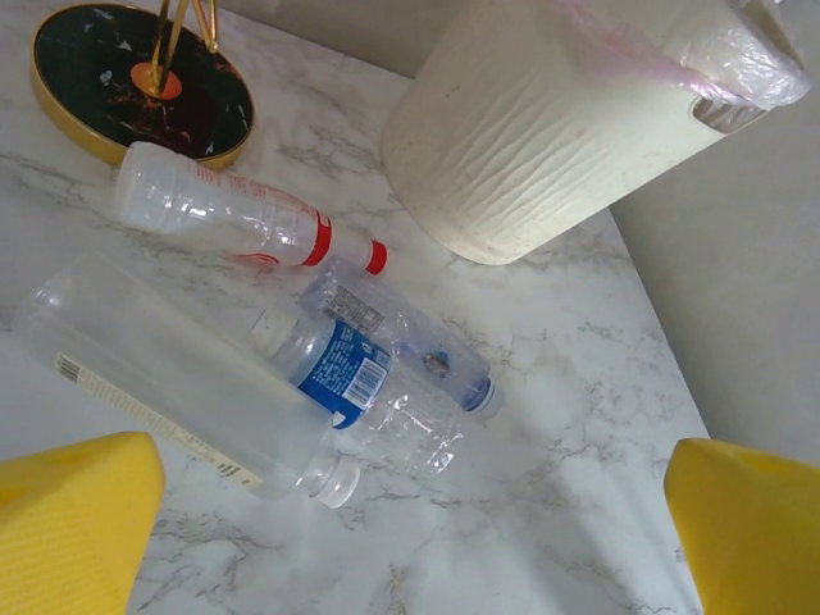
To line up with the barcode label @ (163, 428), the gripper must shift left.
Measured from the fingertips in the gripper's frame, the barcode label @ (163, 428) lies 5.4 inches to the left, 4.7 inches down and 5.2 inches forward.
